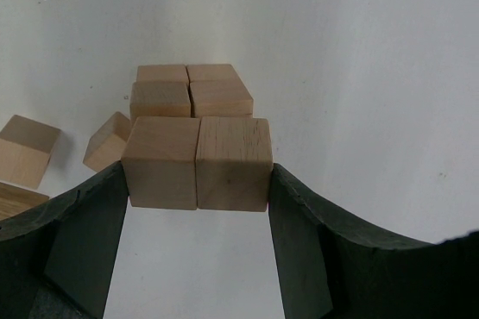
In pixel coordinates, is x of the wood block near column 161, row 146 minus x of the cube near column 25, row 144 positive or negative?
positive

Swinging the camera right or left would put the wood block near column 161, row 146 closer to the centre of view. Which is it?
left

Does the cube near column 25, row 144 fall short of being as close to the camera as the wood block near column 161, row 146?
yes

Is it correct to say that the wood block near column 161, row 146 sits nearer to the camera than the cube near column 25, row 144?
yes

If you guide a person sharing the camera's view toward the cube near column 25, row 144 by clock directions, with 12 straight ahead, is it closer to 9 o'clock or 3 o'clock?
9 o'clock

